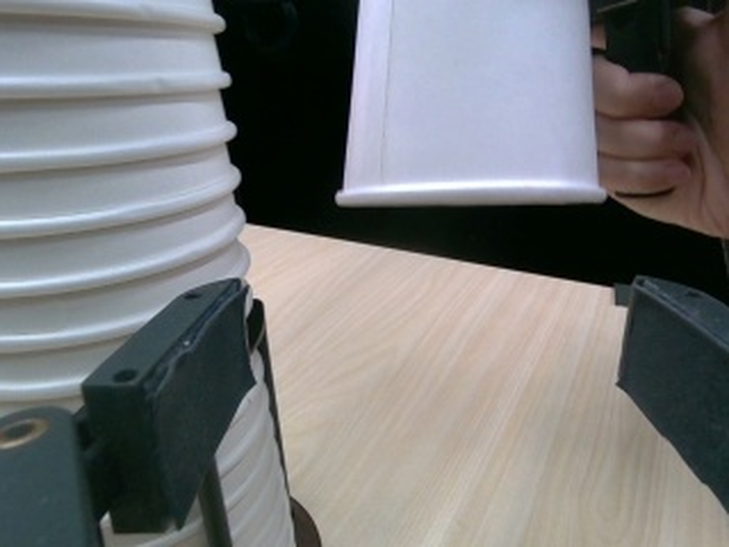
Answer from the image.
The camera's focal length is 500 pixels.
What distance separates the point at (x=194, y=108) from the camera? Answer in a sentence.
The point at (x=194, y=108) appears at a camera distance of 12.5 cm.
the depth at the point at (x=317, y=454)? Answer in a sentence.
From where the picture was taken, the point at (x=317, y=454) is about 28.5 cm away.
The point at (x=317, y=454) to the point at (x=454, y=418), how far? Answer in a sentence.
In the real scene, the point at (x=317, y=454) and the point at (x=454, y=418) are separated by 8.8 cm, point to point.
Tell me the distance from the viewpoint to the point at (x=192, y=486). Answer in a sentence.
Looking through the camera, the point at (x=192, y=486) is about 7.7 cm away.
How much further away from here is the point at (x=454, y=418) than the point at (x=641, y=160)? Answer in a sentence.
Taking the point at (x=641, y=160) as the reference, the point at (x=454, y=418) is farther away by 10.9 cm.
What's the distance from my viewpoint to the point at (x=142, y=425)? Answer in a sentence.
Relative to the camera, the point at (x=142, y=425) sits at a depth of 6.5 cm.
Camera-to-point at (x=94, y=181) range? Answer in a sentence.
The point at (x=94, y=181) sits 11.0 cm from the camera.
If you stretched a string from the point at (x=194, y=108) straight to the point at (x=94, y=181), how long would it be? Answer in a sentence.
Taking depth into account, the point at (x=194, y=108) and the point at (x=94, y=181) are 3.1 cm apart.
